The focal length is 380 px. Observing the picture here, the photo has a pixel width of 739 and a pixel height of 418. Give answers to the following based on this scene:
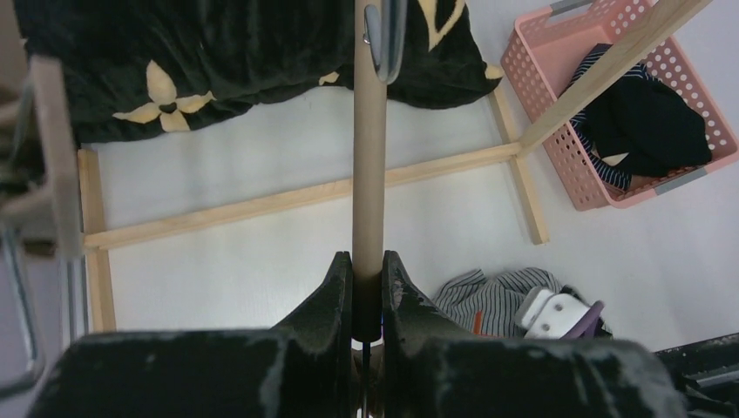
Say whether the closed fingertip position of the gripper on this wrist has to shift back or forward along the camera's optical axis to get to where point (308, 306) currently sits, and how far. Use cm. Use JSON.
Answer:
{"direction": "back", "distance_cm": 5.8}

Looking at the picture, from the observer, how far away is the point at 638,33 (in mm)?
296

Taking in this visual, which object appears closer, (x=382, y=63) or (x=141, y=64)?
(x=382, y=63)

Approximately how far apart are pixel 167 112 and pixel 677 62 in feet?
2.339

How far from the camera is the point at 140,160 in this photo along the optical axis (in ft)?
1.748

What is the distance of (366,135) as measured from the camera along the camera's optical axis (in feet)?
0.375

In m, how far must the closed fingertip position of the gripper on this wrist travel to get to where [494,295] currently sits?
0.361

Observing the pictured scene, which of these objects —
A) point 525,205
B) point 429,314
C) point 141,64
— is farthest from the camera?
point 525,205

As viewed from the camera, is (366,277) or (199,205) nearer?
(366,277)

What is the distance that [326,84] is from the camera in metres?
0.567

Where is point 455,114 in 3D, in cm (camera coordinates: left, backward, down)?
(-12.1, -57.1, -14.5)

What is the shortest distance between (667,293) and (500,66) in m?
0.404

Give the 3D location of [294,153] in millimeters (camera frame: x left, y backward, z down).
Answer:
(118, -547, -82)

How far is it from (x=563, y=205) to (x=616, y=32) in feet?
0.985

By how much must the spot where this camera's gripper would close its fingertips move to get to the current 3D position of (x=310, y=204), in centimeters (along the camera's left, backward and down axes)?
(8.8, -37.8, -2.7)

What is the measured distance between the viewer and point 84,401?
1.25 inches

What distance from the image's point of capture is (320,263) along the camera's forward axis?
1.691 feet

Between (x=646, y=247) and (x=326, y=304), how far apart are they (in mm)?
607

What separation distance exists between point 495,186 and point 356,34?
483mm

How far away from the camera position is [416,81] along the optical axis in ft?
1.737

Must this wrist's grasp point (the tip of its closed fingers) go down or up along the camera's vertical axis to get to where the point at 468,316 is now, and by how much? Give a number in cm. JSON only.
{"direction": "down", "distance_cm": 11.7}

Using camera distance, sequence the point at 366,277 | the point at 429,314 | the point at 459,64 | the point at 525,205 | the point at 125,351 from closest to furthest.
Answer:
1. the point at 125,351
2. the point at 429,314
3. the point at 366,277
4. the point at 459,64
5. the point at 525,205

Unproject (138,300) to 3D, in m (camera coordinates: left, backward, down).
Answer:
(0.312, -0.493, 0.119)

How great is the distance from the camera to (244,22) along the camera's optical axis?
0.428 m

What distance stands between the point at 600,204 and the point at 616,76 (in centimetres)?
21.0

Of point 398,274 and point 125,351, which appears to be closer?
point 125,351

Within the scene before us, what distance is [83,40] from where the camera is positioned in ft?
1.272
